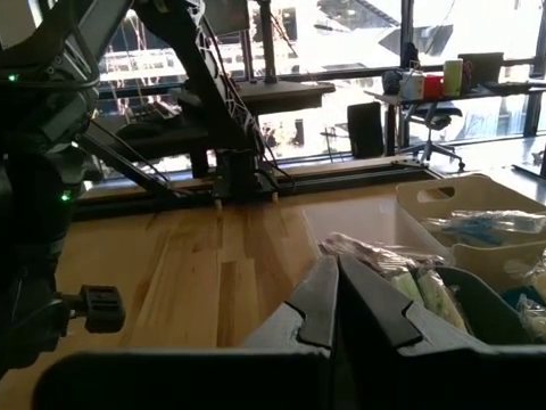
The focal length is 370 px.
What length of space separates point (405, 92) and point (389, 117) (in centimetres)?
34.4

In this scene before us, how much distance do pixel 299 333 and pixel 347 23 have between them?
3.639 metres

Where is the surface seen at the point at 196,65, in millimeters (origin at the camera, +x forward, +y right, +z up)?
(530, -107, 197)

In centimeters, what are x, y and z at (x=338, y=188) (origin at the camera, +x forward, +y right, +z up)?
(72.4, 13.2, 3.3)

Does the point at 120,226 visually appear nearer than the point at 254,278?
No

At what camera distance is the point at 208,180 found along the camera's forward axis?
2.658 ft

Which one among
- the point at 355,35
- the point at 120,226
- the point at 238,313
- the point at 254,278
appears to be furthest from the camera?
the point at 355,35

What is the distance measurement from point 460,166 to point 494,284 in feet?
10.956

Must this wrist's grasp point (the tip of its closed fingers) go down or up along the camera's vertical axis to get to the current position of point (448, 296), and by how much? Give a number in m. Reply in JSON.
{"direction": "down", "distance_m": 0.052}

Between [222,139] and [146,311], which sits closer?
[146,311]

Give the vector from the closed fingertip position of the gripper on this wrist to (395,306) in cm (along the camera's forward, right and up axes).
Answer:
(-3.9, 0.3, -0.2)

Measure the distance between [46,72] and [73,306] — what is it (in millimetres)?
192

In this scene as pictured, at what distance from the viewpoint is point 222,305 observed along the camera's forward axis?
42.0 cm

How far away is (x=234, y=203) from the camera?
707 millimetres

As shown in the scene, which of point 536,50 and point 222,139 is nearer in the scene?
point 222,139

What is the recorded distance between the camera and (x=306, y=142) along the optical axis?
350.2 cm

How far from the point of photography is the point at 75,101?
0.973 feet

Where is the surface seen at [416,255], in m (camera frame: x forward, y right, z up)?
(0.369, 0.150, -0.052)

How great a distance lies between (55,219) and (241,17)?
3.188ft

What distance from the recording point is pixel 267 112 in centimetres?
114.7

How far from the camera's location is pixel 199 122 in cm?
113.4

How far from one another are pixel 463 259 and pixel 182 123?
3.158 ft

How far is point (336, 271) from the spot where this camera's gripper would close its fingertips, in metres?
0.019

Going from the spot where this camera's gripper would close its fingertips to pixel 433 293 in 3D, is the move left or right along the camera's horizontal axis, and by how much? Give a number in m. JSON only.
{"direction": "right", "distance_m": 0.103}

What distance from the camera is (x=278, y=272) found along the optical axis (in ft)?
1.548

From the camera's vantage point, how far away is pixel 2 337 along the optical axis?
0.261 meters

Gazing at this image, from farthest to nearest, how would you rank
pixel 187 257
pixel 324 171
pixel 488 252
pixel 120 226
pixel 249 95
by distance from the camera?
1. pixel 249 95
2. pixel 324 171
3. pixel 120 226
4. pixel 187 257
5. pixel 488 252
